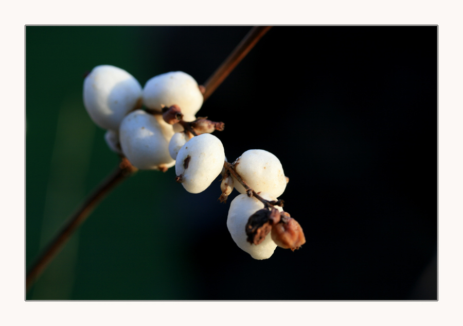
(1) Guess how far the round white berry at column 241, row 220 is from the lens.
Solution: 8.8 cm
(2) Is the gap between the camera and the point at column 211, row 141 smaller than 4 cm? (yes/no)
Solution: no
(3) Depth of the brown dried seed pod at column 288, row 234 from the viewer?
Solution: 8.2 cm
